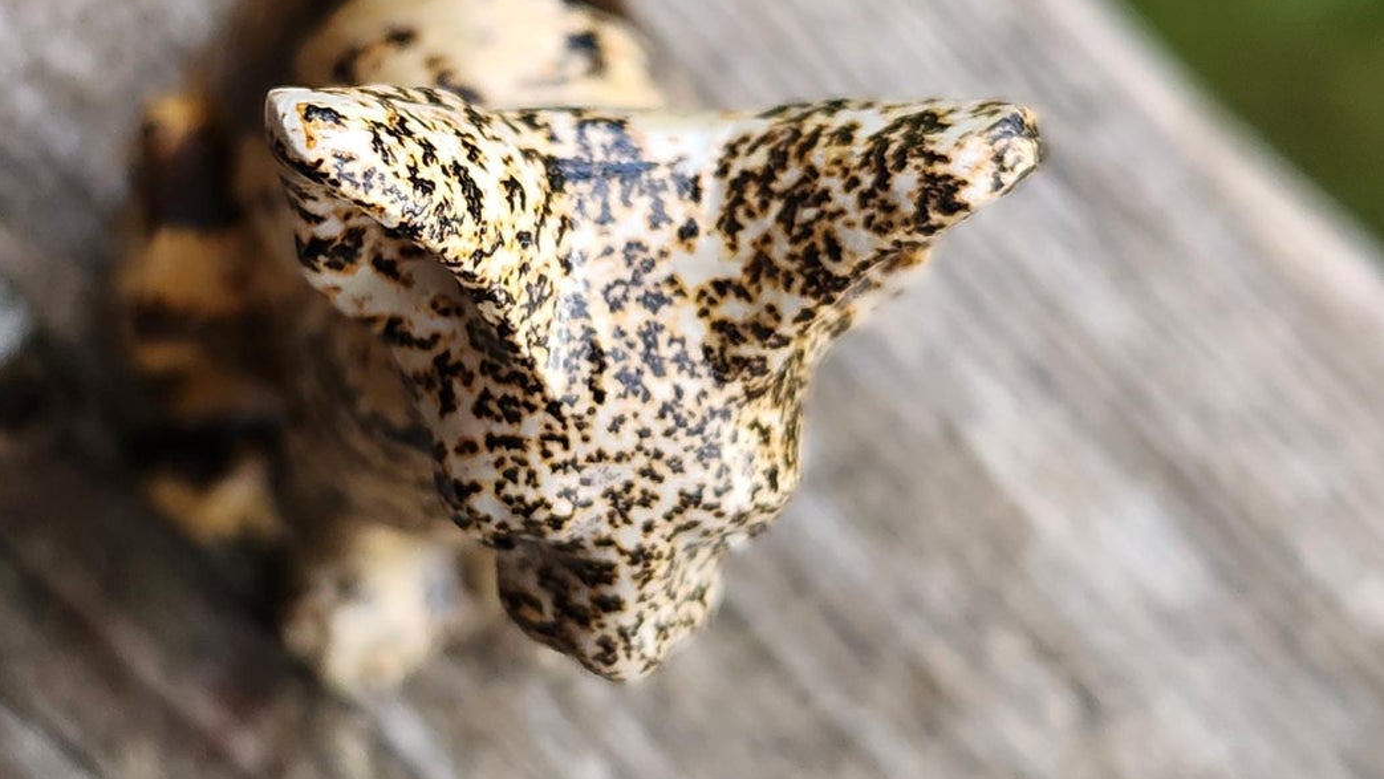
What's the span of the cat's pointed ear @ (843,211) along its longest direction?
0.021 metres.
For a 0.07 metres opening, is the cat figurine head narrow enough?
Yes.
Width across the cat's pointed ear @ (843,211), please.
0.012 metres.
